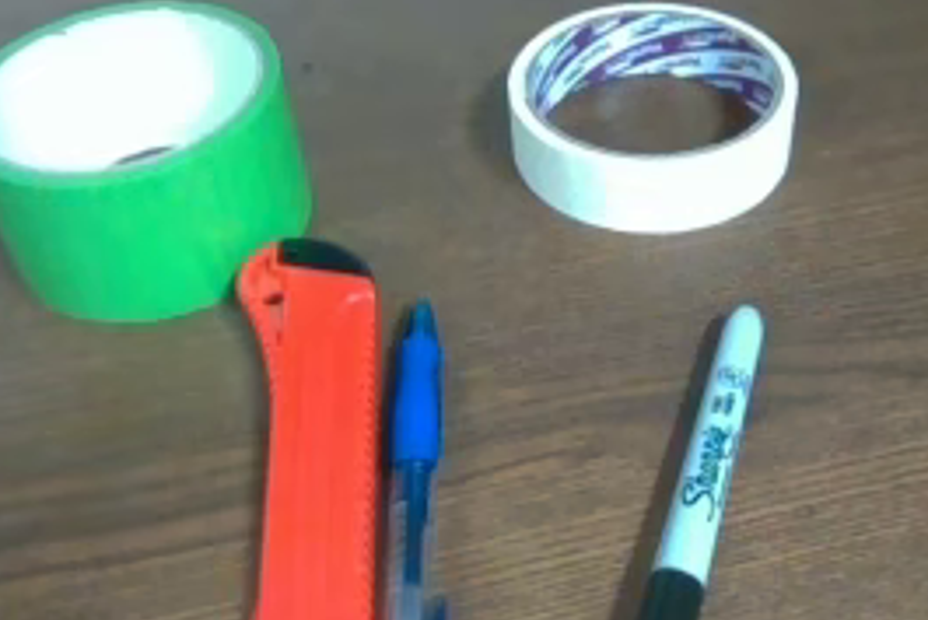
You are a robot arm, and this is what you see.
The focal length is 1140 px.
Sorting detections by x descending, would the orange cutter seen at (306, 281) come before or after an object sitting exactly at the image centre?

After

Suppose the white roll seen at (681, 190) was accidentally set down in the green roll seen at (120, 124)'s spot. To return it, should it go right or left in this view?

Right

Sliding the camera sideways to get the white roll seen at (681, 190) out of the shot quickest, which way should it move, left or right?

Left

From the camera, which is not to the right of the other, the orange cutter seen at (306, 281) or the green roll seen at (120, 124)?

The green roll

